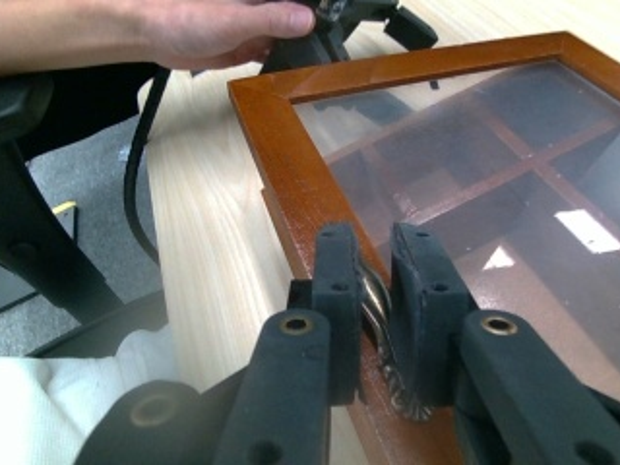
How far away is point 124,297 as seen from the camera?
1.249 meters

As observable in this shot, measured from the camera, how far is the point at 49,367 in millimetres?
381

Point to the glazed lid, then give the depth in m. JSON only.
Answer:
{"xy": [545, 194], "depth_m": 0.191}

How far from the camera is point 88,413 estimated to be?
1.070ft

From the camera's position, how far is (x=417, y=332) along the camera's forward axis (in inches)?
3.14

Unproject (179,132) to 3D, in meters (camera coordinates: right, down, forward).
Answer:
(-0.120, -0.092, 0.394)

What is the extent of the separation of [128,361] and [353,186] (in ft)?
0.904

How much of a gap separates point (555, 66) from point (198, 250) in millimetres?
265

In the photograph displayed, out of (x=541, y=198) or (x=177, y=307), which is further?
(x=177, y=307)

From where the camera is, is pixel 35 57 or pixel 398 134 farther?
pixel 35 57

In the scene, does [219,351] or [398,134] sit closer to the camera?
[398,134]

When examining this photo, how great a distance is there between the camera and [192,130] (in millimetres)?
389

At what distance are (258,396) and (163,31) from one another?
11.82 inches

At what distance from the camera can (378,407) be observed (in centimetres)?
9.3

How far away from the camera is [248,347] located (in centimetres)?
24.8

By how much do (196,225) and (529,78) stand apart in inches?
9.65

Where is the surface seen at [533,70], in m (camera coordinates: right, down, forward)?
(0.140, -0.101, 0.254)

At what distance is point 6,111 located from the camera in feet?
0.990
